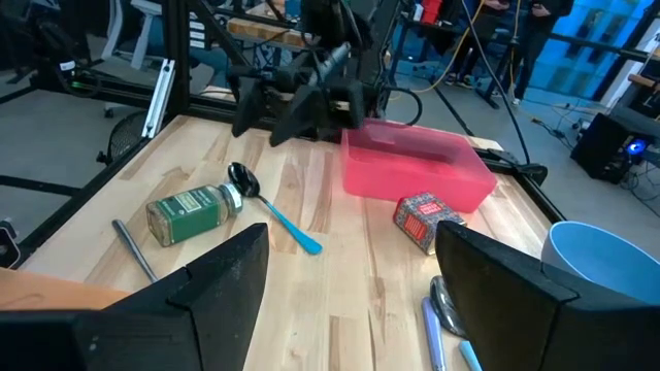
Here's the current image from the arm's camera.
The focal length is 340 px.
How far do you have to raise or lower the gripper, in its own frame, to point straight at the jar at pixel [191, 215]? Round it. 12 cm down.
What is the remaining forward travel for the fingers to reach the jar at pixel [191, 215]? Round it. 25 cm.
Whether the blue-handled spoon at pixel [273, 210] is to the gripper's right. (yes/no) No.
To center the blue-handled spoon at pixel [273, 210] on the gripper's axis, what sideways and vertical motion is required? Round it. 9 cm to the left and 15 cm down.
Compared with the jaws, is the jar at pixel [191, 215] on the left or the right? Left.
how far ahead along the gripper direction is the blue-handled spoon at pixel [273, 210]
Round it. 33 cm.
